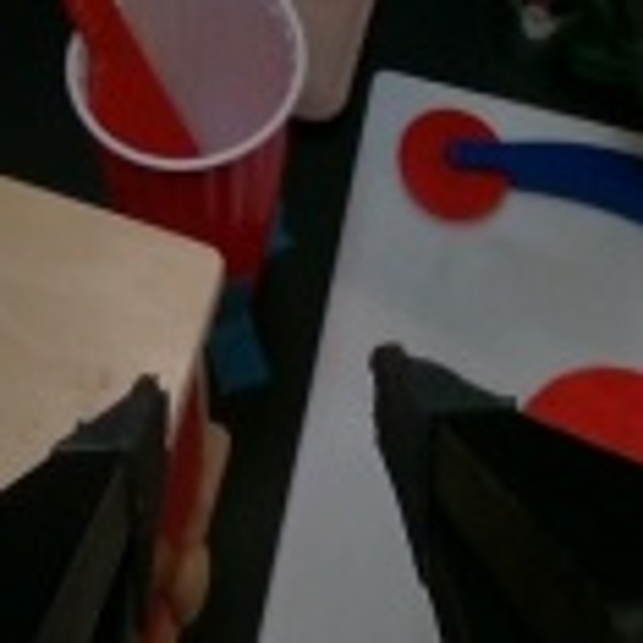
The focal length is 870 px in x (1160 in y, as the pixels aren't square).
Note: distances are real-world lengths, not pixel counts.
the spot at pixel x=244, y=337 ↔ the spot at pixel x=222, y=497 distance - 7cm
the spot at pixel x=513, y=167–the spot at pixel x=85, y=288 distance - 29cm
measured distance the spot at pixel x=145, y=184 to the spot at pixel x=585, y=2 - 35cm
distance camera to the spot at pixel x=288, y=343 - 46cm
